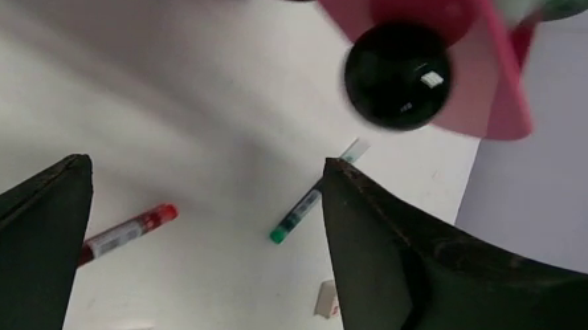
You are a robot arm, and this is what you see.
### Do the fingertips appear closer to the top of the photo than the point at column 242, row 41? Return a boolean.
False.

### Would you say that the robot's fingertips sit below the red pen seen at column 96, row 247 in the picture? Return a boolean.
False.

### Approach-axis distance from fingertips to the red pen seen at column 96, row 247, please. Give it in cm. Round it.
Looks like 3 centimetres.

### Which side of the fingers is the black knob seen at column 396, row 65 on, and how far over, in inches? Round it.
It's 2 inches right.

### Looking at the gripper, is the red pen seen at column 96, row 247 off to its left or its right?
Pretty sure it's left.

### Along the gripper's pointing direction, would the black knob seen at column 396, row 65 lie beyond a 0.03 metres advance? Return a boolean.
False

